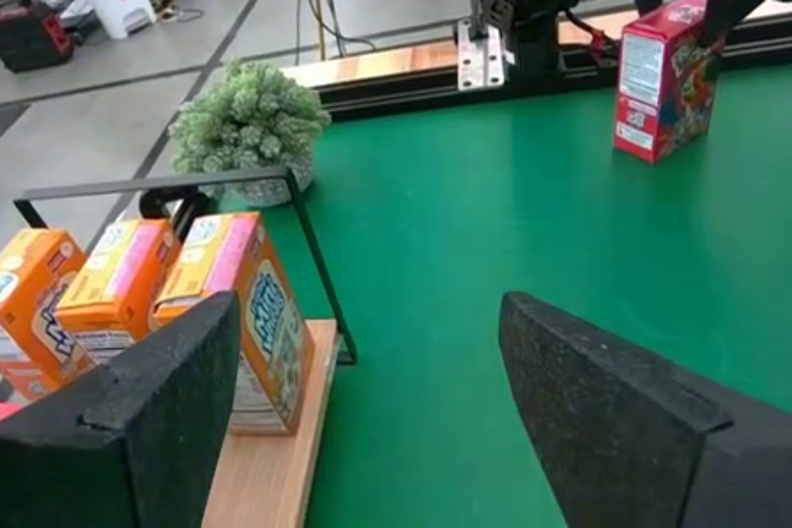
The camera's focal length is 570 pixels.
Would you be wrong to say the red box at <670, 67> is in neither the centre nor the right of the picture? Yes
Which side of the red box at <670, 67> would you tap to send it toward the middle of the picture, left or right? Right
